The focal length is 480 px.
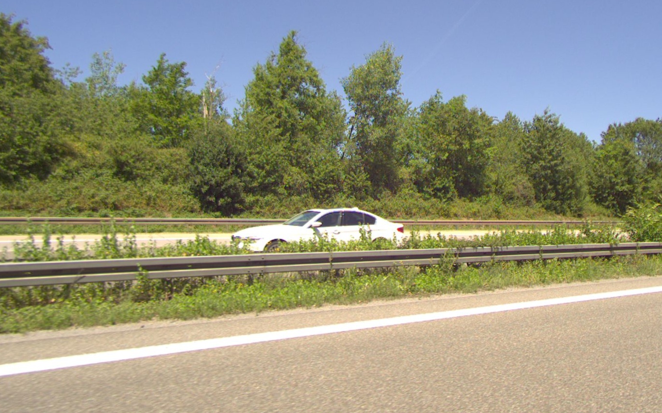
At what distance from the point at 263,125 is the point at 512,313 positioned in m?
28.2

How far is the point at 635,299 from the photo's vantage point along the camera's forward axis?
7.34 meters

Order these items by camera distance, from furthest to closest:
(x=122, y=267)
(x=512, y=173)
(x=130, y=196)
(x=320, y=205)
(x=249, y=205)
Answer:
(x=512, y=173) → (x=320, y=205) → (x=249, y=205) → (x=130, y=196) → (x=122, y=267)

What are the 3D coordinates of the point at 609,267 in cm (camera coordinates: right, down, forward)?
(651, 138, 1073)

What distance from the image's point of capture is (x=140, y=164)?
29275mm

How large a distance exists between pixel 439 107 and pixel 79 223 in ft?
90.4

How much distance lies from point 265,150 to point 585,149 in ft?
125

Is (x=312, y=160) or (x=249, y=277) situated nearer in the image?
(x=249, y=277)

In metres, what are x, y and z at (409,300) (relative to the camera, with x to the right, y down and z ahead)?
(1.22, 1.38, 7.27)

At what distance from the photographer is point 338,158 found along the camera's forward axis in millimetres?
34095

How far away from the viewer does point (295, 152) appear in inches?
1318

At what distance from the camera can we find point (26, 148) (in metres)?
27.0

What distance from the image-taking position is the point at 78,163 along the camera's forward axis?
1129 inches

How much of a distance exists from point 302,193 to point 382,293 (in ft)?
83.7

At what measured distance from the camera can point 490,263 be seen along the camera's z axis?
9720 millimetres

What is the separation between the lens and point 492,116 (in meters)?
50.2

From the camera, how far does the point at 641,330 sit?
220 inches

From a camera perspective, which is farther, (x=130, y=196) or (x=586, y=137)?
(x=586, y=137)

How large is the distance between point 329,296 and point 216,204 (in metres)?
23.7

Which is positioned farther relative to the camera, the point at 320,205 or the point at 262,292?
the point at 320,205

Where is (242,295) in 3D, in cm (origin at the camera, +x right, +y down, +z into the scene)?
(-125, 122, 697)

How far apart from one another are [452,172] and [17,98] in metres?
29.5

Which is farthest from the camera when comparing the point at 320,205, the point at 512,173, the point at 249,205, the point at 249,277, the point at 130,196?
the point at 512,173
